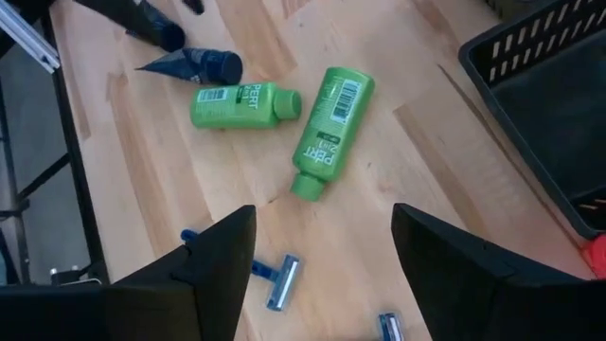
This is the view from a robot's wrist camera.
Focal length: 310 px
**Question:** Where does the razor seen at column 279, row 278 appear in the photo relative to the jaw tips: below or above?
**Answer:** below

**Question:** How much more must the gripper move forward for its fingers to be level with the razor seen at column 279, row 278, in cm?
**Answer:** about 8.8 cm

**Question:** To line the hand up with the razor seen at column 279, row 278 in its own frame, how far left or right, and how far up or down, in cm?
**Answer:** 2.7 cm left, 10.0 cm down

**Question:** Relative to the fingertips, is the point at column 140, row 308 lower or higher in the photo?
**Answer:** lower

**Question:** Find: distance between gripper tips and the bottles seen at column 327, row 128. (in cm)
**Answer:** about 11.8 cm

